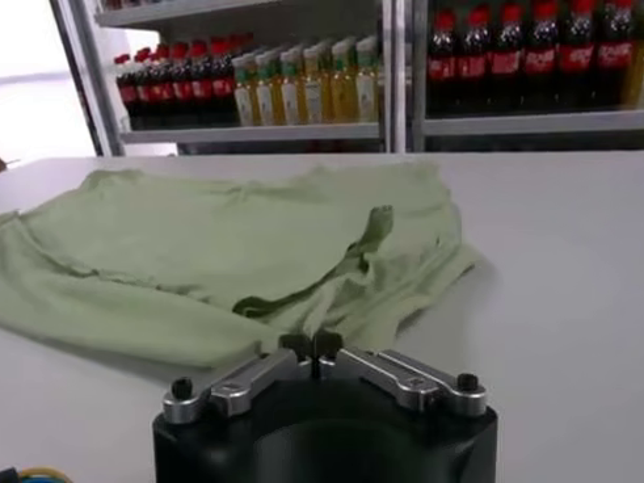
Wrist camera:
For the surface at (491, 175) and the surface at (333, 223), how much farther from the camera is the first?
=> ~9.0 centimetres
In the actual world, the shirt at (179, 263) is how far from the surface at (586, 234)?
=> ~37.0 centimetres
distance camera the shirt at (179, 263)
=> ~40.6 centimetres
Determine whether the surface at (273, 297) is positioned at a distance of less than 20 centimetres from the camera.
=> no
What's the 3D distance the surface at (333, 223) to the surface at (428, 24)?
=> ~82.0 centimetres
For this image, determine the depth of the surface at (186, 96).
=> ~130.8 centimetres
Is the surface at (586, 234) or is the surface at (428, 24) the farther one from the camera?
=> the surface at (428, 24)
